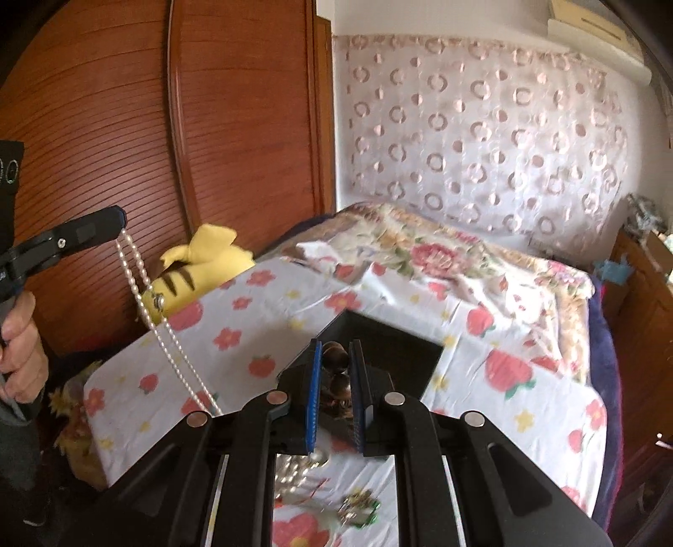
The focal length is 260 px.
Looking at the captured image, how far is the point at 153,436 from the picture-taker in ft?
0.695

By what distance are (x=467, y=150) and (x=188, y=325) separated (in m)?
1.933

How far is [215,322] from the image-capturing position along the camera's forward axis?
37.9cm

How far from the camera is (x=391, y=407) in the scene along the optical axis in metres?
0.071

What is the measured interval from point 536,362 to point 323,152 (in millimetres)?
1265

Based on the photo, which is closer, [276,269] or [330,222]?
[276,269]

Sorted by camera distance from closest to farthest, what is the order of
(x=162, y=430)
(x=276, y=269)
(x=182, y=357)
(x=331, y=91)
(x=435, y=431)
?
(x=435, y=431) → (x=162, y=430) → (x=182, y=357) → (x=276, y=269) → (x=331, y=91)

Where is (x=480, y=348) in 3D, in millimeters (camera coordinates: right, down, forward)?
(203, 90, 314)

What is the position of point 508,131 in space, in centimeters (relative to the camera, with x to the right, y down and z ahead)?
(118.2, -103.9, 124.1)

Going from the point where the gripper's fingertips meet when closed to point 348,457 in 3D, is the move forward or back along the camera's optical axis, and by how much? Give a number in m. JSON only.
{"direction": "forward", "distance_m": 0.085}

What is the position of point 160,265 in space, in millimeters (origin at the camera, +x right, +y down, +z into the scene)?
(-472, -48, 584)

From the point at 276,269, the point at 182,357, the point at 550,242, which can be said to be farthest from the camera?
the point at 550,242

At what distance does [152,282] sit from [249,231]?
527 mm

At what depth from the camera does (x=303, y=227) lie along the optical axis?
1.242 m

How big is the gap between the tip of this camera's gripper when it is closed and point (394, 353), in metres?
0.178

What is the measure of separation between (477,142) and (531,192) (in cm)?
52.4

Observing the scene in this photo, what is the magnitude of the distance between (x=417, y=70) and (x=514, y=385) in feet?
6.722

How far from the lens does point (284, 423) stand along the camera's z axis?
70 millimetres

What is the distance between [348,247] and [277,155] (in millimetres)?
511

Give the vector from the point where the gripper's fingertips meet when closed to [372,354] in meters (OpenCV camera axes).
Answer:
(0.044, 0.050, 0.178)

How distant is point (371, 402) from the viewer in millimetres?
76

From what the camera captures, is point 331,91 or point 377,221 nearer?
point 377,221

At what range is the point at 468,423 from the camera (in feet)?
0.199

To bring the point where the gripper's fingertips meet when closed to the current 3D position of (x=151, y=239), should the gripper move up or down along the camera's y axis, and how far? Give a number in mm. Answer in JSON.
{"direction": "up", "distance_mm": 184}

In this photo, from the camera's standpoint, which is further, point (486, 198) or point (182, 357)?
point (486, 198)

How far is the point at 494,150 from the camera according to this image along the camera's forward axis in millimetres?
1382

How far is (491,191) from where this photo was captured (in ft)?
5.108
